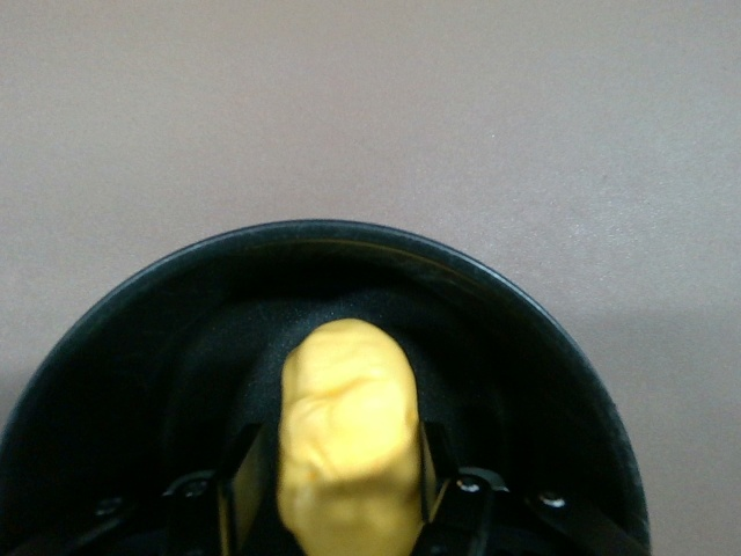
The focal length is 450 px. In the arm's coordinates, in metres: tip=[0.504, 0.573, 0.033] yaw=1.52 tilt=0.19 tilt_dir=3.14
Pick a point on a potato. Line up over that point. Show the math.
Potato: at (349, 405)
Spot straight below the gripper: (343, 443)
Offset right in the image ~ 0.004 m
Offset up in the image ~ 0.019 m
Image right, in the arm's axes = (cos(yaw), sin(yaw)) = (cos(1.52), sin(1.52)) = (0.051, 0.999)
Image up, in the arm's axes = (-sin(yaw), cos(yaw)) = (-0.999, 0.051)
Move = offset right * image right + offset up * image up = 0.004 * (0.051, 0.999) + 0.019 * (-0.999, 0.051) = (-0.019, 0.005) m
Goal = tip + move = (0.504, 0.573) + (-0.019, 0.005) = (0.485, 0.578) m
Length of the move = sqrt((-0.019)**2 + 0.005**2) = 0.01965 m
Lined up before moving (within 0.02 m)? 0.01965 < 0.02, so yes
